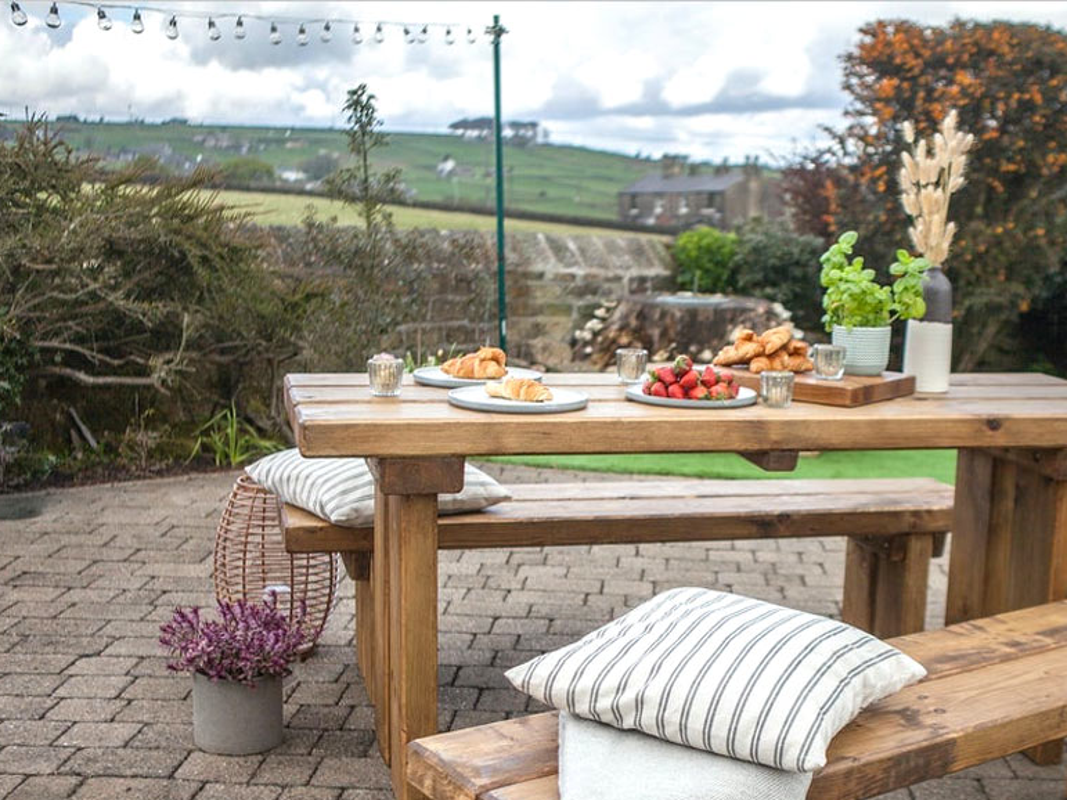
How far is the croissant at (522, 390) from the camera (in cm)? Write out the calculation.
Endpoints: (483, 387), (552, 393)
Real size ≈ 17.4 cm
Size in the image = √((552 - 483)² + (393 - 387)²) = 69 px
Focal length ≈ 1460 px
Distance from the camera = focal length × real size / size in the image = 1460 × 17.4 / 69 = 368.2 cm
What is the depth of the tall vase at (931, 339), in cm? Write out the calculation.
Endpoints: (932, 267), (926, 394)
Real size ≈ 37.8 cm
Size in the image = √((932 - 926)² + (394 - 267)²) = 127 px
Distance from the camera = focal length × real size / size in the image = 1460 × 37.8 / 127 = 434.6 cm
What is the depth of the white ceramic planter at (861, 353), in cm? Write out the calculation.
Endpoints: (831, 342), (891, 342)
Real size ≈ 17.3 cm
Size in the image = 891 - 831 = 60 px
Distance from the camera = focal length × real size / size in the image = 1460 × 17.3 / 60 = 421.0 cm
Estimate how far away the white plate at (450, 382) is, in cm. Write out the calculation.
Endpoints: (410, 376), (543, 378)
Real size ≈ 36.6 cm
Size in the image = √((543 - 410)² + (378 - 376)²) = 133 px
Distance from the camera = focal length × real size / size in the image = 1460 × 36.6 / 133 = 401.8 cm
